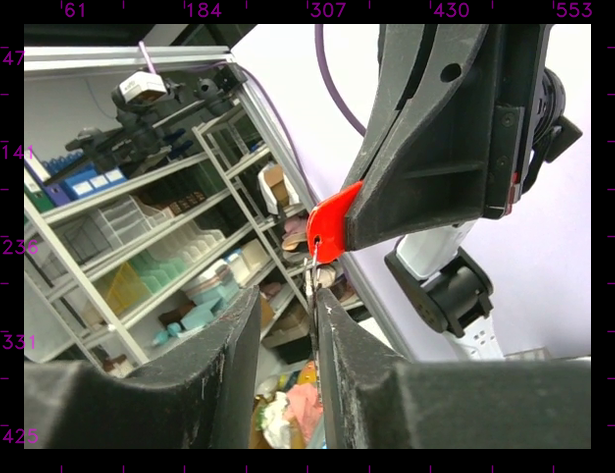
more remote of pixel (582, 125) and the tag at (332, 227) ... pixel (582, 125)
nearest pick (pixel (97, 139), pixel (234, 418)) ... pixel (234, 418)
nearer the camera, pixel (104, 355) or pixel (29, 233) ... pixel (29, 233)
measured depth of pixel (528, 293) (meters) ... 0.81
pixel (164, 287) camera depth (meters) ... 2.15
